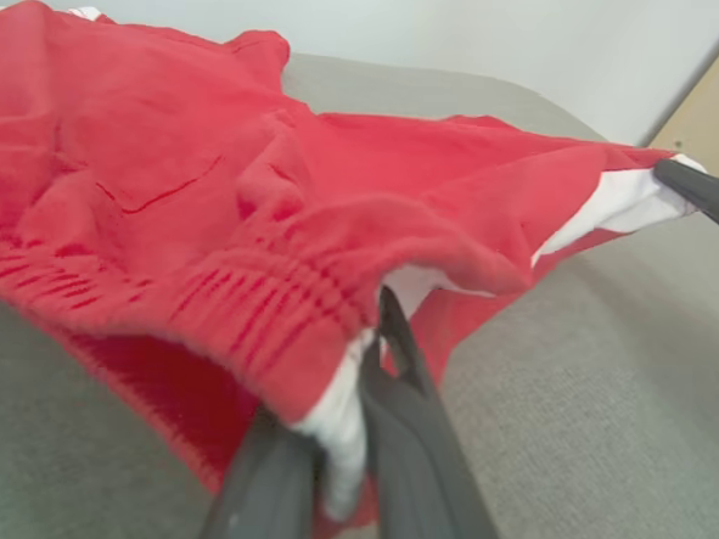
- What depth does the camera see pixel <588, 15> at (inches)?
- Approximately 35.3 in
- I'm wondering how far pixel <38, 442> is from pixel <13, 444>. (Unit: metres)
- Approximately 0.006 m
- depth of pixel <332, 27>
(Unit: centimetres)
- Approximately 63.4 cm
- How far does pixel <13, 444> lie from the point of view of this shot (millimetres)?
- Approximately 146 mm
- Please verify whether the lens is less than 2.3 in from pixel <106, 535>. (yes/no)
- No
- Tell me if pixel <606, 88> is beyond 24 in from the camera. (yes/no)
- Yes
